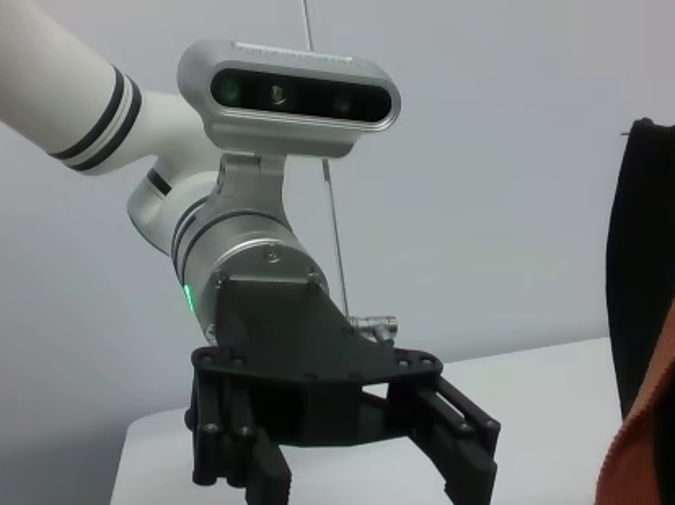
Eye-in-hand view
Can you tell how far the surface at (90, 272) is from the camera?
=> 31.0 inches
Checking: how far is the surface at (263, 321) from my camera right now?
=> 16.7 inches
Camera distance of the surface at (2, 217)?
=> 30.3 inches
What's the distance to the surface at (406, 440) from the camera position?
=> 26.7 inches
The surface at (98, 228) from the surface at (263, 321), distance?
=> 15.4 inches
